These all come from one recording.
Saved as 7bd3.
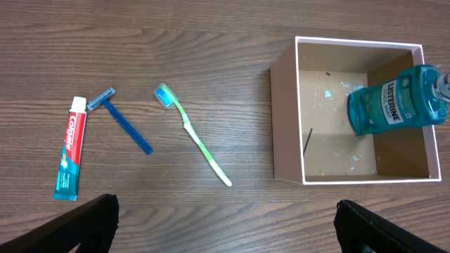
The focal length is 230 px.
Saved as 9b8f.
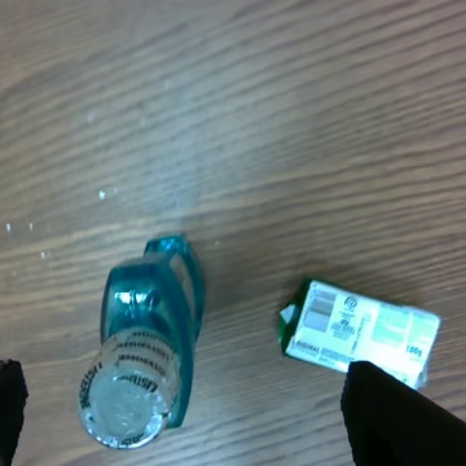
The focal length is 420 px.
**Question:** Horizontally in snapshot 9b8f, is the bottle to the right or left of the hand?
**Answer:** left

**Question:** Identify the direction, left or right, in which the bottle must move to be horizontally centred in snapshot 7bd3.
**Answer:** left

